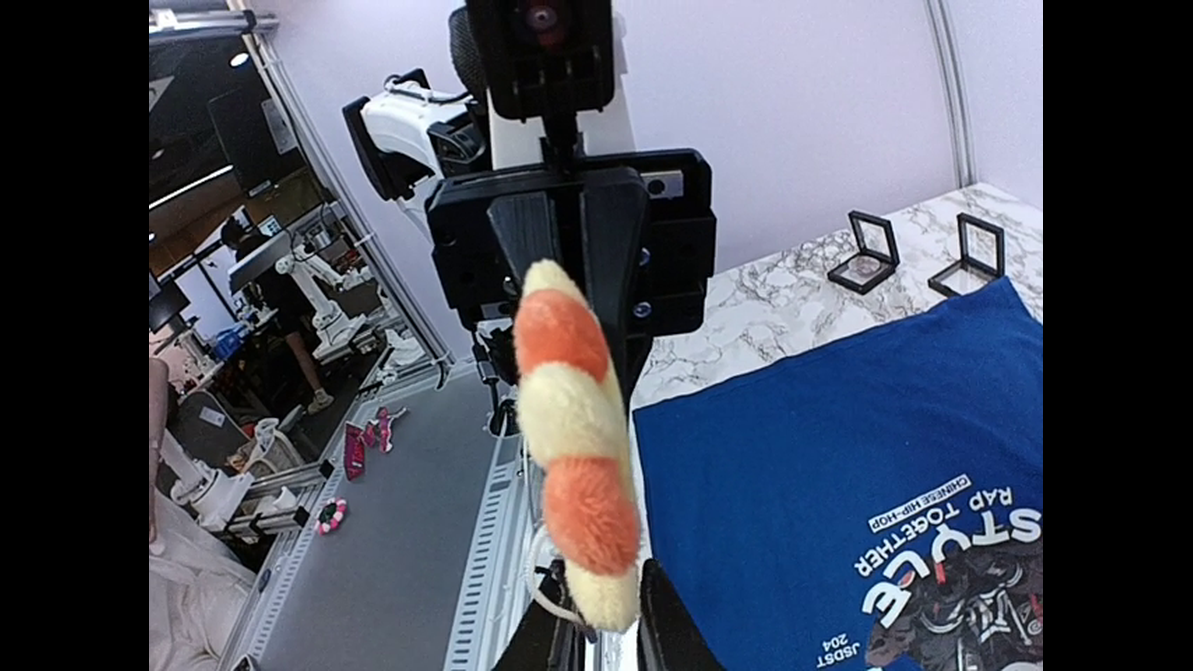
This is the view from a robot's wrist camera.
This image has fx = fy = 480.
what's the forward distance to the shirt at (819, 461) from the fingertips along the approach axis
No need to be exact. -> That'd be 235mm.
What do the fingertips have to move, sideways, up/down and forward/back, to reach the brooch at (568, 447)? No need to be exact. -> 5mm to the left, 47mm up and 12mm back in the gripper frame.
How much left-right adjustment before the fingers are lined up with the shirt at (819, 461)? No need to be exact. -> About 197mm to the right, I think.
